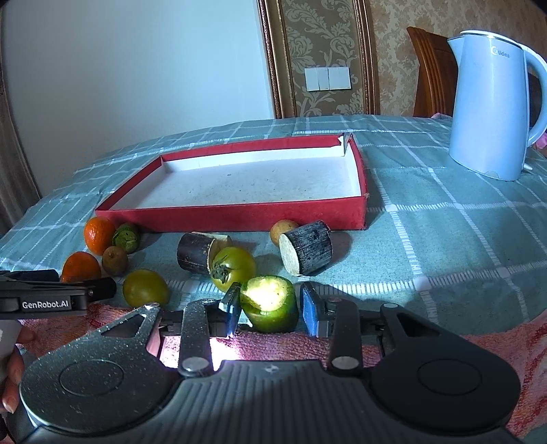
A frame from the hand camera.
**How much distance lies between the spot at pixel 401,29 and the spot at pixel 339,286, point to point? Report lengths in meters. Leave out the unit.**
1.157

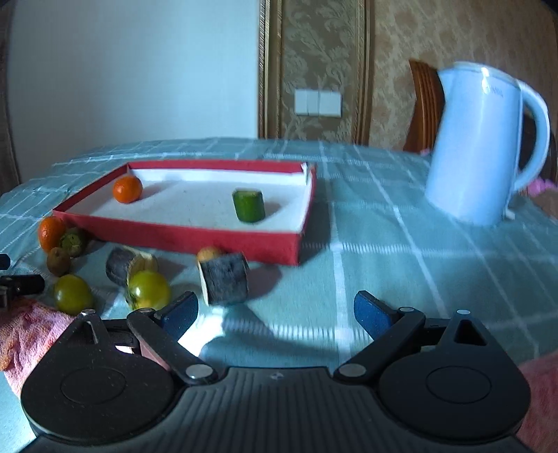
**How much distance lies between the spot at pixel 290,216 and the spot at pixel 287,179, point to point? Report lengths in meters. Leave out the unit.**
0.095

